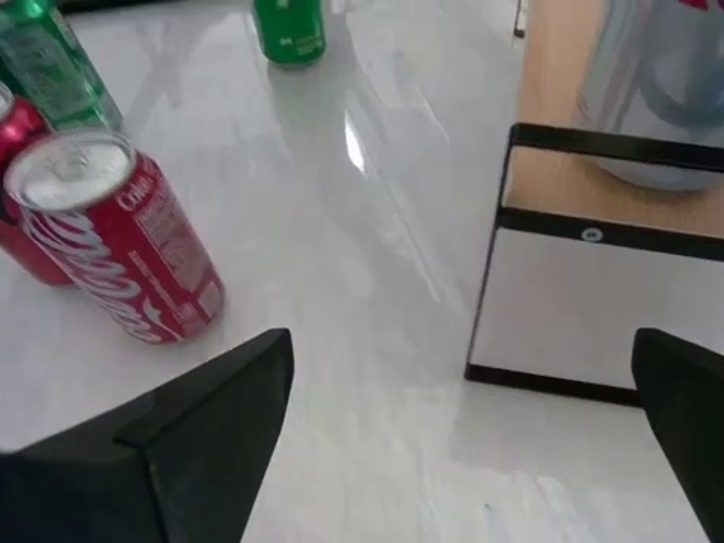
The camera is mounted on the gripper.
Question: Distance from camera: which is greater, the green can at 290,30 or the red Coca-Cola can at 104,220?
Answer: The farther one is the green can.

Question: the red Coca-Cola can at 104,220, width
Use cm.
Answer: roughly 6.6 centimeters

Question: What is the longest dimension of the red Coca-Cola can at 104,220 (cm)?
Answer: 12.8 centimeters or so.

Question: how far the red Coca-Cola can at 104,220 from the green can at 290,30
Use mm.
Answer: Roughly 307 millimeters.

